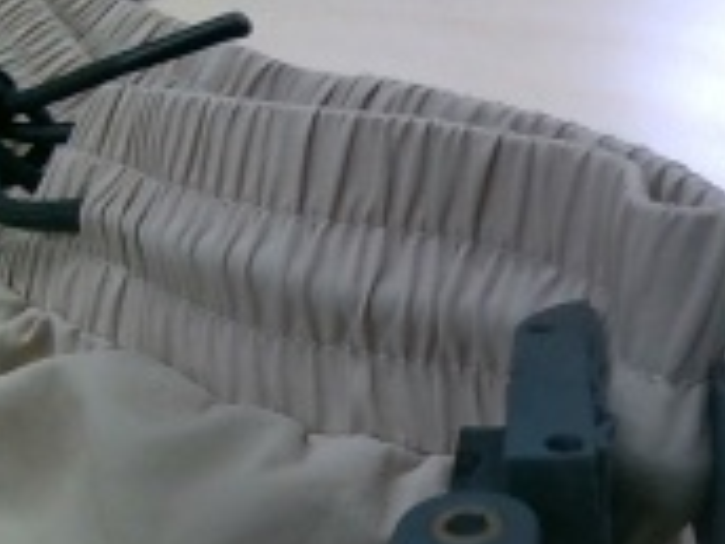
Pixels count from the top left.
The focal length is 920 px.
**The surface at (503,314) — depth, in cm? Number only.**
14.6

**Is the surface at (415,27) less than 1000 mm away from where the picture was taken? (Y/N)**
Y.

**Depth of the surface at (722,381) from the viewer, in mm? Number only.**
87

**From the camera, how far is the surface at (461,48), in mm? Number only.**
499

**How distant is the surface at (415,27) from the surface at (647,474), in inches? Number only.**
18.8

